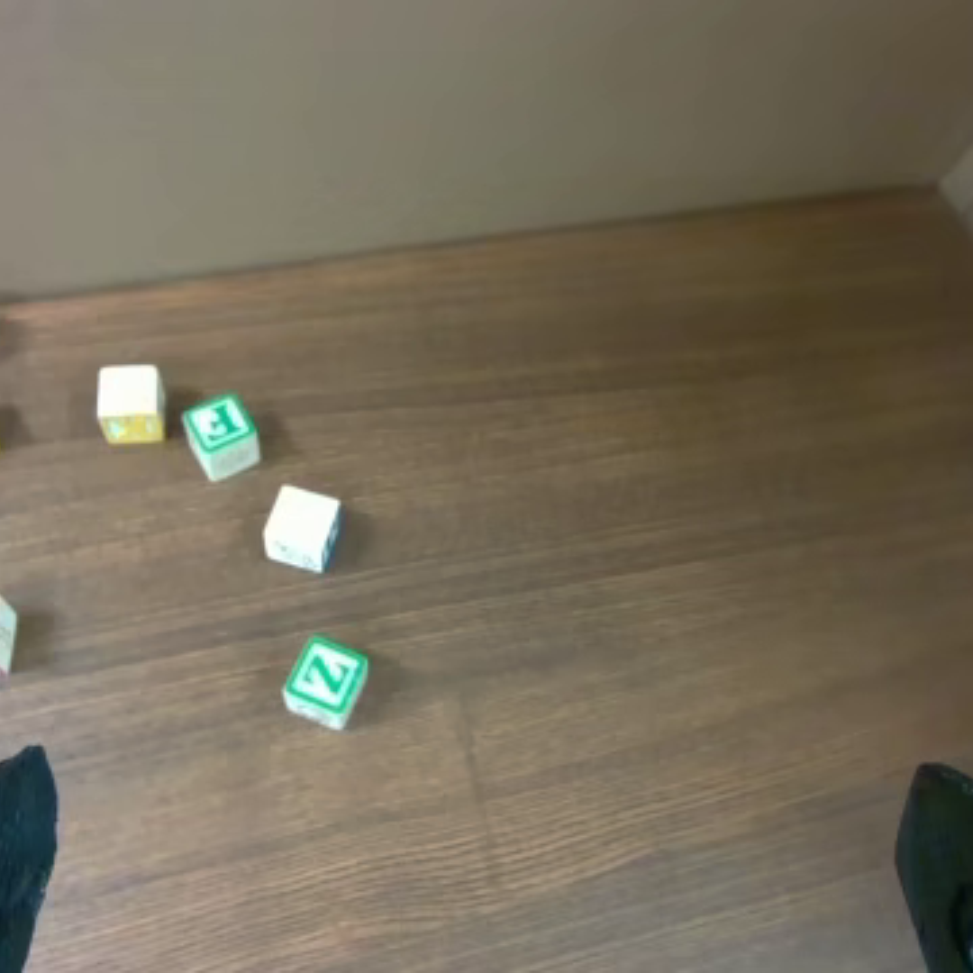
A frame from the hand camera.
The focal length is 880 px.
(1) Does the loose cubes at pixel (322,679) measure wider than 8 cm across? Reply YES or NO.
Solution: NO
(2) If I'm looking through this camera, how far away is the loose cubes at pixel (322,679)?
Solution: 40.5 cm
